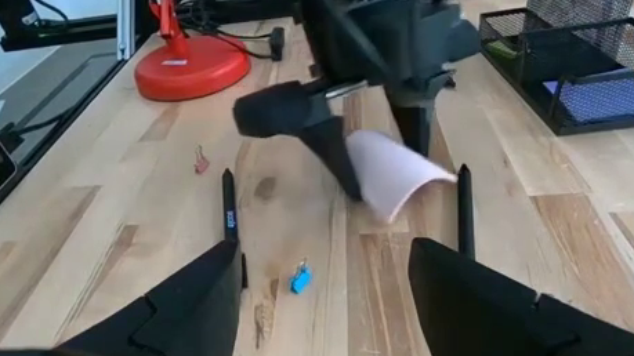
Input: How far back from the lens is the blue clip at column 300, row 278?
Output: about 29 centimeters
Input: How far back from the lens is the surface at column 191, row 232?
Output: about 34 centimeters
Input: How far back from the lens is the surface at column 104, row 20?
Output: about 76 centimeters
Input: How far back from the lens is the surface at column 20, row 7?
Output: about 72 centimeters
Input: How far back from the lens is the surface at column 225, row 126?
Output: about 46 centimeters
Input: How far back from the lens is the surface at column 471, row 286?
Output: about 8 centimeters
